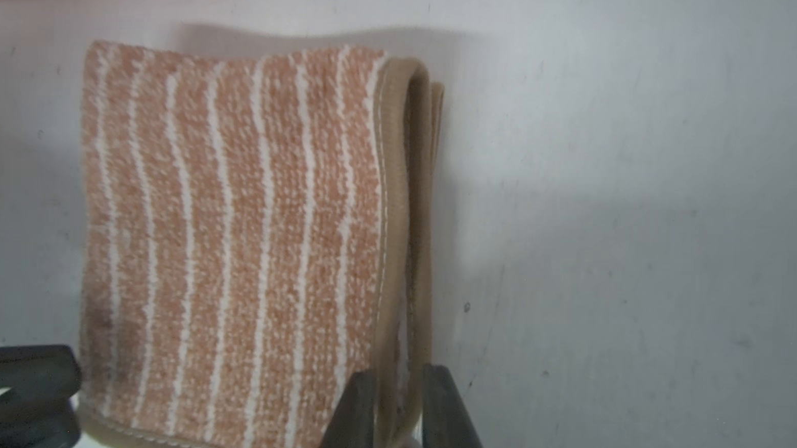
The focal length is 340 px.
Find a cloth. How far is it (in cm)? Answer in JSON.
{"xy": [257, 169], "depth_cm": 10.7}
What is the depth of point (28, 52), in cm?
16.4
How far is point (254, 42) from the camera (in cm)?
13.6
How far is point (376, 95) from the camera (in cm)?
9.4
